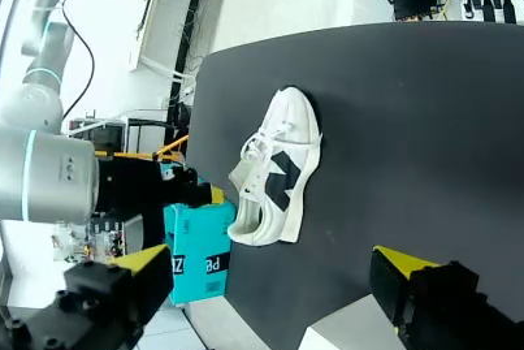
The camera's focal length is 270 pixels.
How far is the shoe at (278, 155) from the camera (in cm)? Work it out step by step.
True span ≈ 28.3 cm
Opposite edges: (253, 245), (297, 89)
Apparent span = √((297 - 253)² + (245 - 89)²) = 162 px
Depth = focal length · true span / apparent span = 270 · 28.3 / 162 = 47.2 cm
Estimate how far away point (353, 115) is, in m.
0.41
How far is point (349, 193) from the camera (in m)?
0.41
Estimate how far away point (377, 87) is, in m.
0.38
